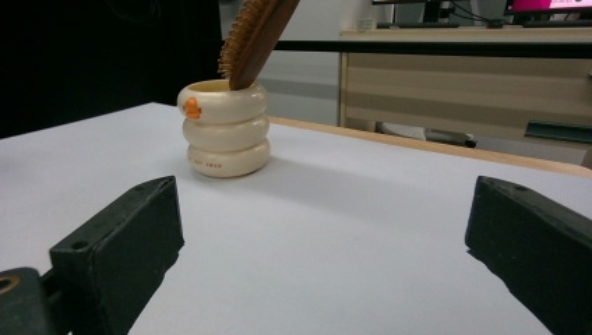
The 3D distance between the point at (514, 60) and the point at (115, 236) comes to 144.9 cm.
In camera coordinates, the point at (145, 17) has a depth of 144.7 cm.
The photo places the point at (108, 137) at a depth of 49.9 cm.
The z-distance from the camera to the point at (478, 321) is 17.9 cm.
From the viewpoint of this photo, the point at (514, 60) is 114.3 cm away.
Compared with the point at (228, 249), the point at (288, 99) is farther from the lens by 144.8 cm.
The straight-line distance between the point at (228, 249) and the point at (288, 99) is 151.4 cm.
